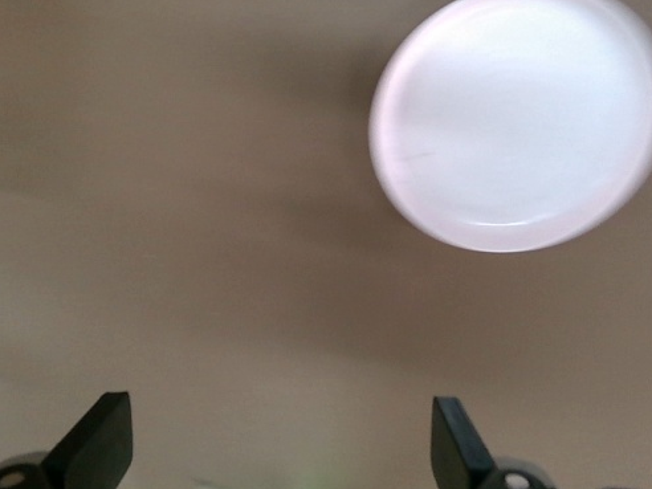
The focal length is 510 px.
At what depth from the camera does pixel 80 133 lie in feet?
1.337

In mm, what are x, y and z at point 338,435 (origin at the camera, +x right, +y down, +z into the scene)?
(13, 192, 524)

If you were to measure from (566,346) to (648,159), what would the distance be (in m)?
0.169

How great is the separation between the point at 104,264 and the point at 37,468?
38.1cm

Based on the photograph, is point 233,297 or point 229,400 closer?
point 233,297

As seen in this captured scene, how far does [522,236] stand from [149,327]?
0.346 metres

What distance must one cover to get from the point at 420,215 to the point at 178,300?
9.28 inches

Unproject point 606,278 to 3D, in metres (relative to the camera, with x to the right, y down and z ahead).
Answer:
(0.222, 0.027, 0.407)

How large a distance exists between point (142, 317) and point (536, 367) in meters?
0.362

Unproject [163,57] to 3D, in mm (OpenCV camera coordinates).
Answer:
(-120, -138, 371)

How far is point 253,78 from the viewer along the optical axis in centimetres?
37.0

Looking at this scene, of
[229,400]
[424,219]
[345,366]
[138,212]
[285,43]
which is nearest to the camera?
[285,43]

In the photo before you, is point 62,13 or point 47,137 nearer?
point 62,13

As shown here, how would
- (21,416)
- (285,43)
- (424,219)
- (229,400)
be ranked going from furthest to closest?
(21,416) > (229,400) > (424,219) > (285,43)

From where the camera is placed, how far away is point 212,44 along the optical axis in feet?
1.188

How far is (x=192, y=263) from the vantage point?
45.2 centimetres

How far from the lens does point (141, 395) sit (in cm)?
53.9

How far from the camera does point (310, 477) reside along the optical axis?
56.0 cm

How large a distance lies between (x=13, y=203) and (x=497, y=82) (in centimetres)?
41.4

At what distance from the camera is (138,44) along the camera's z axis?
0.368 m

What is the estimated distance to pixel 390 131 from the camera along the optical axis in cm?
36.5

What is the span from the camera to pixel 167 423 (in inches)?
21.78

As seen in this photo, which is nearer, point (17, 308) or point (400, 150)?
point (400, 150)
